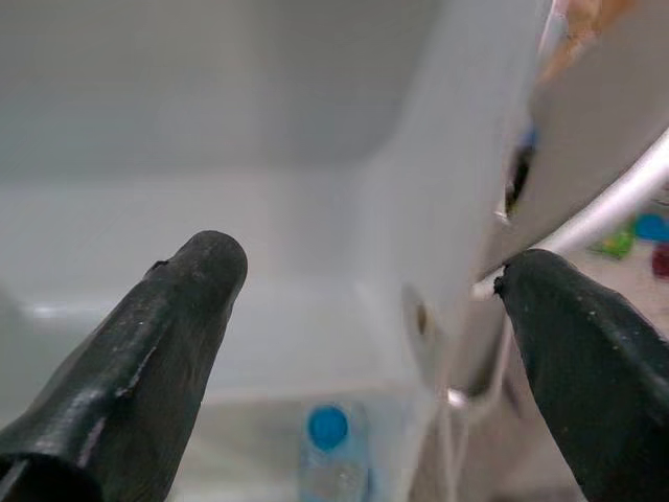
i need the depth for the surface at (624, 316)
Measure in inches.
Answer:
2.7in
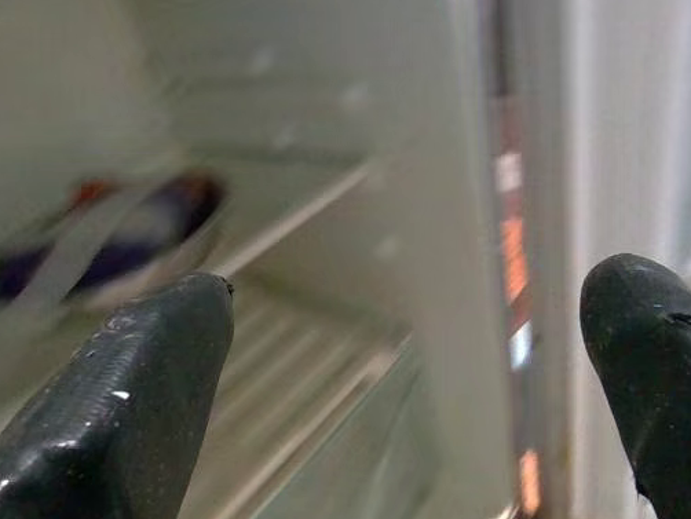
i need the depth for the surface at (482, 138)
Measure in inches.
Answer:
14.5in
